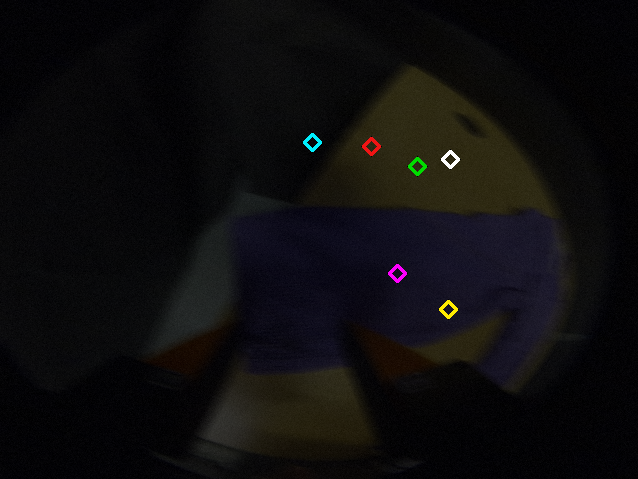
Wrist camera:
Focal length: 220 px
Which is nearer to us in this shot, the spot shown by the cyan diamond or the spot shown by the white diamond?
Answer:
The spot shown by the white diamond.
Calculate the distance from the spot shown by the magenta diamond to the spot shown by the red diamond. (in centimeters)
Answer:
12.8 centimeters.
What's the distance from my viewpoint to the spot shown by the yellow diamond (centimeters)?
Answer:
15.7 centimeters.
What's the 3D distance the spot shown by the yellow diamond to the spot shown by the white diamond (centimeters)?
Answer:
18.1 centimeters.
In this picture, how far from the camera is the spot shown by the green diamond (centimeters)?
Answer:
18.2 centimeters.
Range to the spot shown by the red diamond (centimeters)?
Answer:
17.6 centimeters.
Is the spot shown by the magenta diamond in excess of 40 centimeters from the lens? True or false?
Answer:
False.
